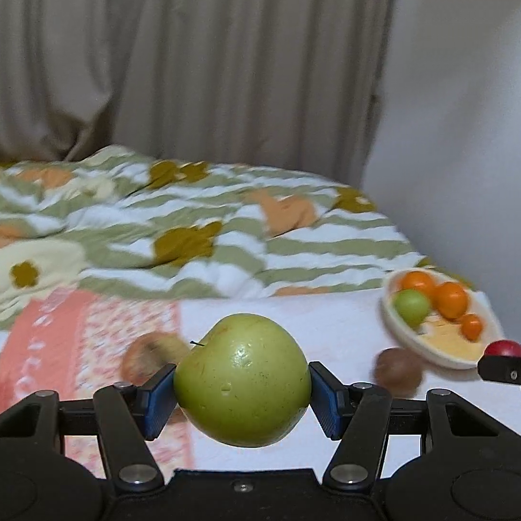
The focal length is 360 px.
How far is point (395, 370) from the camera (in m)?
0.34
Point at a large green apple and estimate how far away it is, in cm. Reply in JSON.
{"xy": [243, 385], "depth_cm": 11.5}
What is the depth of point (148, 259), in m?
0.78
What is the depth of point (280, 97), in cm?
132.4
